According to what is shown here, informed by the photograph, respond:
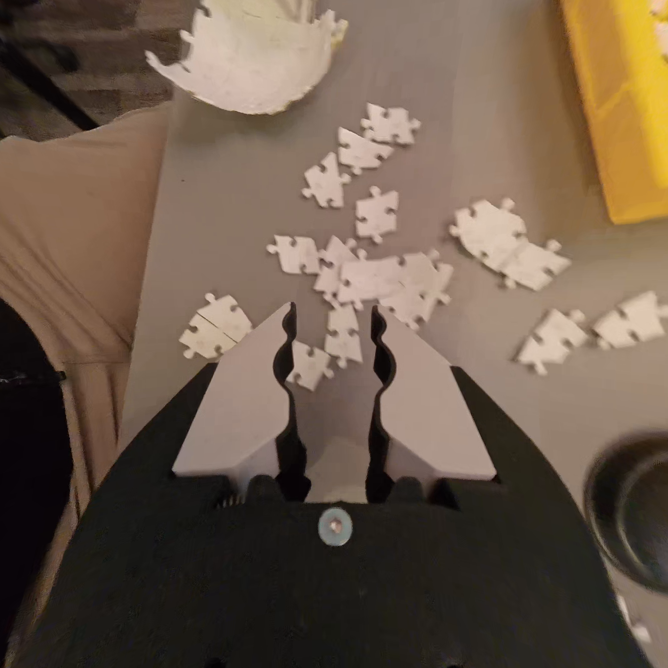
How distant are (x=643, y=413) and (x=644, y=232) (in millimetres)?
113

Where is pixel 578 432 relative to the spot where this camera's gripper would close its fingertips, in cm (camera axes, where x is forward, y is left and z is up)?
(1.9, -14.9, -7.6)

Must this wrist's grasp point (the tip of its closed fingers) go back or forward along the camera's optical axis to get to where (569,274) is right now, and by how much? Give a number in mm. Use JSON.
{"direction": "forward", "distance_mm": 29}

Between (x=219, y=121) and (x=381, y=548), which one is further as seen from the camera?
(x=219, y=121)

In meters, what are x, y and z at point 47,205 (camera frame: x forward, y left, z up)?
(0.261, 0.267, 0.120)

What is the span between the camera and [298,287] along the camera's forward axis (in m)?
0.200

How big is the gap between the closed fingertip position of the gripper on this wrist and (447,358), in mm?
86

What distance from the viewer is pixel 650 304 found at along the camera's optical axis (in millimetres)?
170

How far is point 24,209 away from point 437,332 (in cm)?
37.4

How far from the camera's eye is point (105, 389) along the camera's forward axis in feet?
0.856

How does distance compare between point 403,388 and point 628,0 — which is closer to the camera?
point 403,388

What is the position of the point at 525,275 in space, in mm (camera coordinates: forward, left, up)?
(181, -124, 38)

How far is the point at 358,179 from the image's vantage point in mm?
203

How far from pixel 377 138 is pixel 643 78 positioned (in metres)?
0.138

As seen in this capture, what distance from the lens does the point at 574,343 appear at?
6.83 inches

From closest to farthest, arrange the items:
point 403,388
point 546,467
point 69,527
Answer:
point 546,467, point 403,388, point 69,527

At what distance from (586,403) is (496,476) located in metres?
0.163

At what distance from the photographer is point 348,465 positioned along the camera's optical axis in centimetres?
18.4

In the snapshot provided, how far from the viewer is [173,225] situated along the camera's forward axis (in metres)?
0.215

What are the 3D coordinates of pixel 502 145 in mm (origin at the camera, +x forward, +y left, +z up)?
(195, -117, 131)

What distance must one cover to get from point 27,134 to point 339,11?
1.580 meters

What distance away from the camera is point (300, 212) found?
0.206 meters

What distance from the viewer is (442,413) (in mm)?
76

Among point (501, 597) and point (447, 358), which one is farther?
point (447, 358)

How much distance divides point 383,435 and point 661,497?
0.641 feet

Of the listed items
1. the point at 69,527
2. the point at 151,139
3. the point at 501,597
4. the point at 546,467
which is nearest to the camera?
the point at 501,597

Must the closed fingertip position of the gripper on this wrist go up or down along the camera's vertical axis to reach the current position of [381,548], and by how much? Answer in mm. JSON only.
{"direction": "down", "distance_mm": 51}
